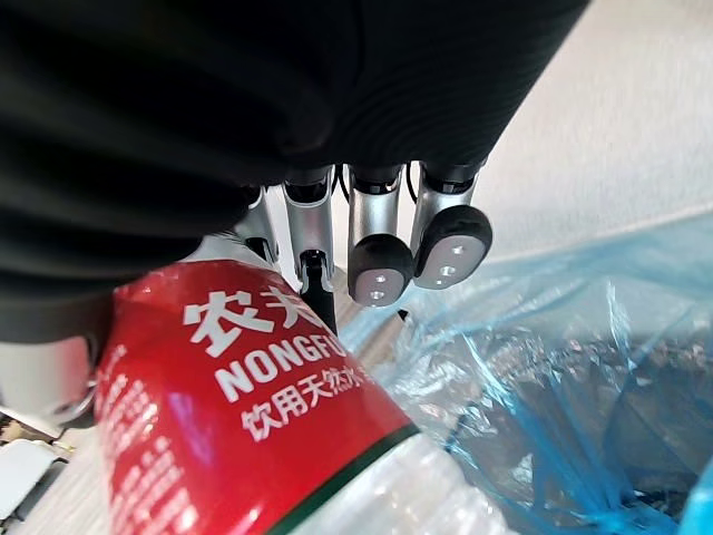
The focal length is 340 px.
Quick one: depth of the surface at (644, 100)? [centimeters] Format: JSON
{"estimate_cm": 20.5}
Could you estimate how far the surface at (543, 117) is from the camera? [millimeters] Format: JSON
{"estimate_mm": 246}
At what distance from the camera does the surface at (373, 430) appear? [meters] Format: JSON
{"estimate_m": 0.062}
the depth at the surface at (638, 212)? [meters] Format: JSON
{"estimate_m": 0.220}
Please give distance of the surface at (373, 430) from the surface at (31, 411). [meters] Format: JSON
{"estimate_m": 0.080}
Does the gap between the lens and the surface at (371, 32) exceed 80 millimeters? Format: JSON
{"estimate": false}
